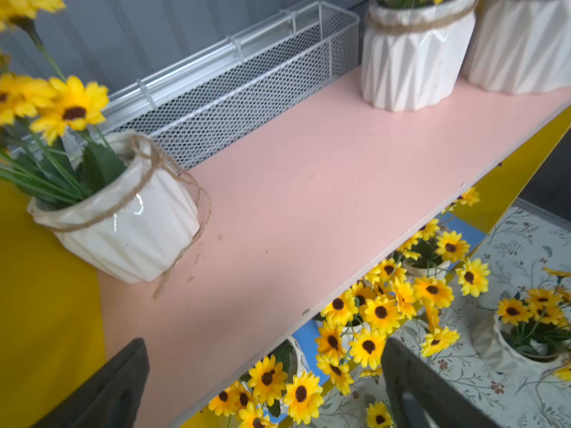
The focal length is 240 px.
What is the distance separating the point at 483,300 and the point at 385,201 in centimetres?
48.6

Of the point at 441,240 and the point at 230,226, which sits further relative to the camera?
the point at 441,240

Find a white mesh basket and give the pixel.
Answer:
[236, 96]

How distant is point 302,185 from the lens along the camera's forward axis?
8.66 inches

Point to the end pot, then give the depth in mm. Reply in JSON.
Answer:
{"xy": [128, 229], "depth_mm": 148}

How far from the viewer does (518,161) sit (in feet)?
1.172

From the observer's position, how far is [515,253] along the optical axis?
1.862 ft

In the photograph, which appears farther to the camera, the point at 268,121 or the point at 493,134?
the point at 268,121

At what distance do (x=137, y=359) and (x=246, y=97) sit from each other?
25.9cm

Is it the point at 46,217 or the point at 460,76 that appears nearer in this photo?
the point at 46,217

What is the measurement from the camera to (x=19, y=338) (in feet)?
0.346

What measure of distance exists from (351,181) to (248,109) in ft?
0.500

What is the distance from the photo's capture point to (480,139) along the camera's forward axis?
0.217m

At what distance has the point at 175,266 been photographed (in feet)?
0.619

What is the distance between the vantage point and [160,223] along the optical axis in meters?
0.164

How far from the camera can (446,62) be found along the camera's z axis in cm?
22.6

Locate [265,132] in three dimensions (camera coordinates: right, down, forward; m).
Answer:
(-0.025, -0.090, 0.282)

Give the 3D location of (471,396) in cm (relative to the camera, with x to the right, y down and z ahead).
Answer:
(30.9, 28.6, 43.5)

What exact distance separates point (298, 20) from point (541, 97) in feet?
1.001
